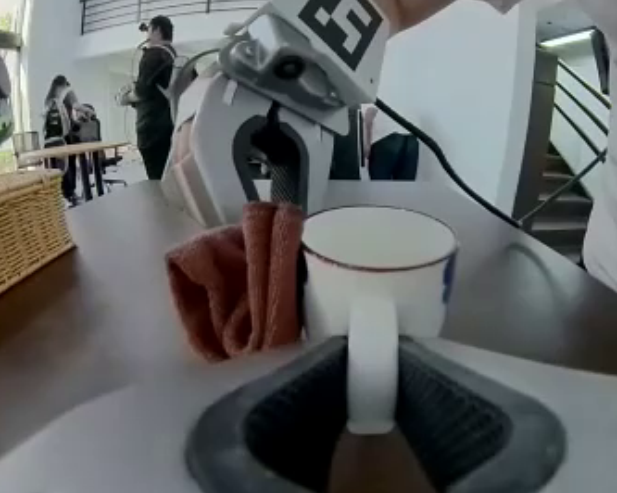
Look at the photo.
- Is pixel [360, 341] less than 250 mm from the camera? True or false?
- true
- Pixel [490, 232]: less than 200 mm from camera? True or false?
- false
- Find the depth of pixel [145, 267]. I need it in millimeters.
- about 296 mm
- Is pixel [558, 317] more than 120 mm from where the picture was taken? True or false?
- true
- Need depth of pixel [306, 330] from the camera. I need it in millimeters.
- about 122 mm
